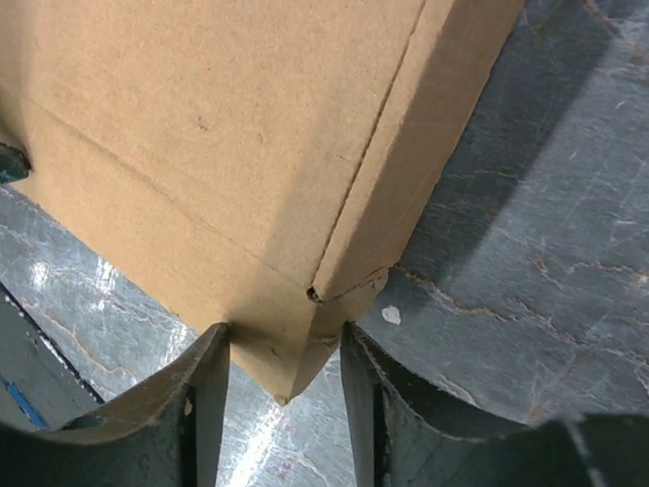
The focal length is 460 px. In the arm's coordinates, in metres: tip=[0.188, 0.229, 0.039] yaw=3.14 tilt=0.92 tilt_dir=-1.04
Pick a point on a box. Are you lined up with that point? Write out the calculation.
Box: pixel (247, 151)
Going straight down, the gripper lands at: (283, 335)
Error right in the image: about 0.007 m (measured parallel to the ground, though from here the point appears left of the landing spot)
Error up in the image: about 0.055 m
Image right, in the arm's axes = (cos(yaw), sin(yaw)) = (cos(3.14), sin(3.14)) = (-1.000, 0.002)
Image up, in the arm's axes = (-sin(yaw), cos(yaw)) = (-0.002, -1.000)
Move = error right * image right + error up * image up = 0.007 * (-1.000, 0.002) + 0.055 * (-0.002, -1.000) = (-0.007, -0.055) m
Target = tip + move = (0.188, 0.229) + (-0.007, -0.055) = (0.181, 0.174) m
Length of the move = sqrt((-0.007)^2 + (-0.055)^2) = 0.055 m
Lined up (within 0.02 m)? 0.055 >= 0.02, so no
